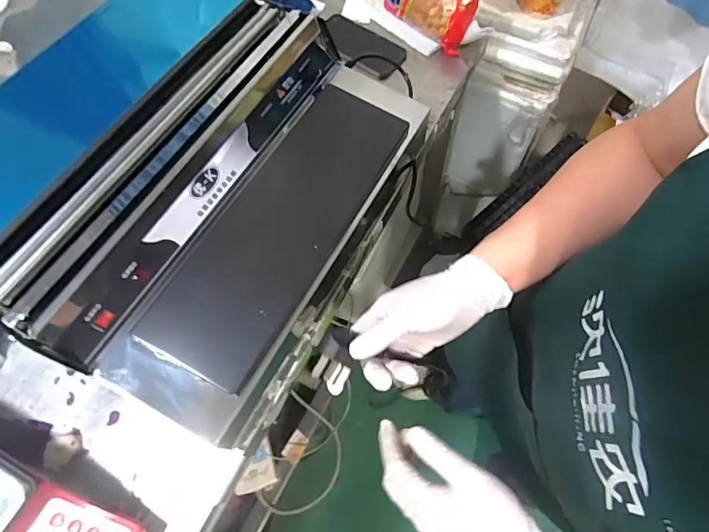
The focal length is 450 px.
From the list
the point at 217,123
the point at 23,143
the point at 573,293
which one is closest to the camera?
the point at 573,293

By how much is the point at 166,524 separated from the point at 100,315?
0.771 ft

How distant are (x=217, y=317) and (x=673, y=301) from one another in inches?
19.95

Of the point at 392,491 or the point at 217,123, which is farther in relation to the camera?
the point at 217,123

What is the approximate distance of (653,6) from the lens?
0.951 meters

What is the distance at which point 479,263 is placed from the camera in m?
0.385

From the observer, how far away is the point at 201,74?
54.0 cm

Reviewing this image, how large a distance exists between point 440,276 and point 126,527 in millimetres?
393

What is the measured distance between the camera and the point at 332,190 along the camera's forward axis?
636 millimetres

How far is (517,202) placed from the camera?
39.42 inches

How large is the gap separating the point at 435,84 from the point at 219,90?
36.7 centimetres

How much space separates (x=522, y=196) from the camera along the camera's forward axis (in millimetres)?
1001

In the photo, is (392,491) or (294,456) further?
(294,456)

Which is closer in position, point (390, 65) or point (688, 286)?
point (688, 286)

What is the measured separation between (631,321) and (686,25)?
1075 mm

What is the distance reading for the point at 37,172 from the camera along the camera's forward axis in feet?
1.922

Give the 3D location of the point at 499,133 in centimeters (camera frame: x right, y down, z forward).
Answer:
(32.8, -29.7, 98.3)

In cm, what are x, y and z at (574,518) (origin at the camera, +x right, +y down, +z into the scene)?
(19.3, 22.0, 39.2)

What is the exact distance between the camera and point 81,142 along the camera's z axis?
0.616m

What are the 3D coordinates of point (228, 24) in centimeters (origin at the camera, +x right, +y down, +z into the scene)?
(-15.7, -30.6, 57.3)

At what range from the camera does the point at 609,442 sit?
0.961ft

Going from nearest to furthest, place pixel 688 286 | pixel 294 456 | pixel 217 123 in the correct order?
pixel 688 286 < pixel 217 123 < pixel 294 456

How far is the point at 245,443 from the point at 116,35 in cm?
52.8
